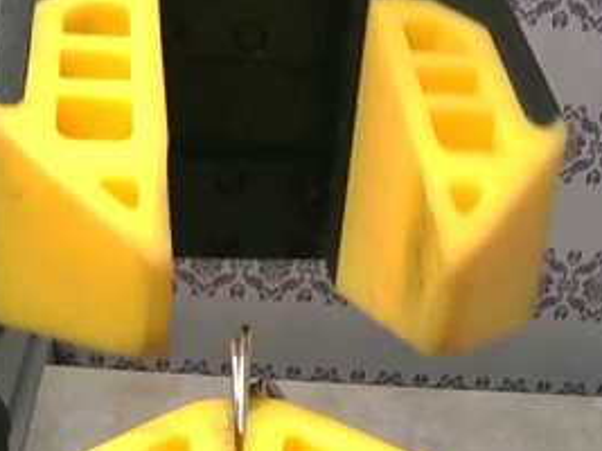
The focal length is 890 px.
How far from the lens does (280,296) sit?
2.625ft

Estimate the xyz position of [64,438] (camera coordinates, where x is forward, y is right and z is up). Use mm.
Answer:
(639, -168, -149)

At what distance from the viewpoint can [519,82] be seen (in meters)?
0.14

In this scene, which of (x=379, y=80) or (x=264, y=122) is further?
(x=264, y=122)

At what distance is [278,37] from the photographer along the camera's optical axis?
0.565ft

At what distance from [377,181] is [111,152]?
5.0 cm

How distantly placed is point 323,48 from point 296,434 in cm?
10.5

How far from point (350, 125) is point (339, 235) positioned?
0.90 inches

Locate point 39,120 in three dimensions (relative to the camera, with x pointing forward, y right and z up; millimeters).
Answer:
(116, -35, 14)

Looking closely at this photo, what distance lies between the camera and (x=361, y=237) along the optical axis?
0.527 ft

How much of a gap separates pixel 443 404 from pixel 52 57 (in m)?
0.67

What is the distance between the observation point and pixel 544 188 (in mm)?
128

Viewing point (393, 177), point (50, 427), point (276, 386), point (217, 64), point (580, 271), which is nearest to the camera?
point (393, 177)

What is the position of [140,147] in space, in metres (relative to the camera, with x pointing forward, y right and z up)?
(0.117, -0.021, 0.010)

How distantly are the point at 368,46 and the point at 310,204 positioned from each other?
4.5cm

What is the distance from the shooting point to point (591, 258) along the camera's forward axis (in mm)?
831

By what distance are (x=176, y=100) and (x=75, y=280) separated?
7.2 cm

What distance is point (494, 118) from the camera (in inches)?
5.30

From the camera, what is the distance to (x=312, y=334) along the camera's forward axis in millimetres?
818

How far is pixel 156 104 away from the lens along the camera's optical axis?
0.407 ft

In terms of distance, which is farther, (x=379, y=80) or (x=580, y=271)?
(x=580, y=271)

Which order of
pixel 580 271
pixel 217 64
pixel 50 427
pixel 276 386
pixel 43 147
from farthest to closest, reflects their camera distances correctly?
pixel 580 271 > pixel 276 386 > pixel 50 427 > pixel 217 64 > pixel 43 147

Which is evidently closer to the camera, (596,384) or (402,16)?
(402,16)
